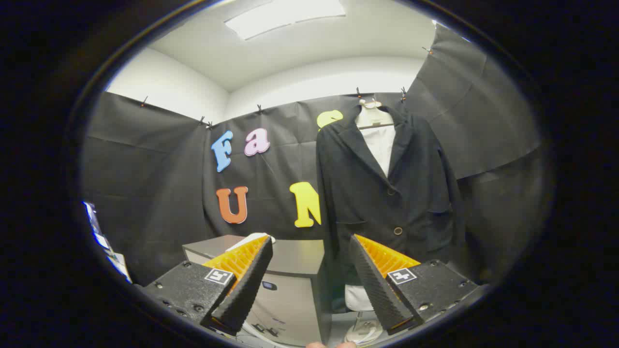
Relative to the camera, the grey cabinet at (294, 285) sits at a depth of 31 cm.
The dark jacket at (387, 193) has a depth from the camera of 42 cm.
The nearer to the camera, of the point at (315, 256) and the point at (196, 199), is the point at (315, 256).
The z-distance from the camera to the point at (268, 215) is 98 cm.
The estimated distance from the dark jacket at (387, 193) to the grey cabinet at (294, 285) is 39 cm.
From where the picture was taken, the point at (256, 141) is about 108 cm away.
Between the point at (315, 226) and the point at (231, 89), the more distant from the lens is the point at (231, 89).
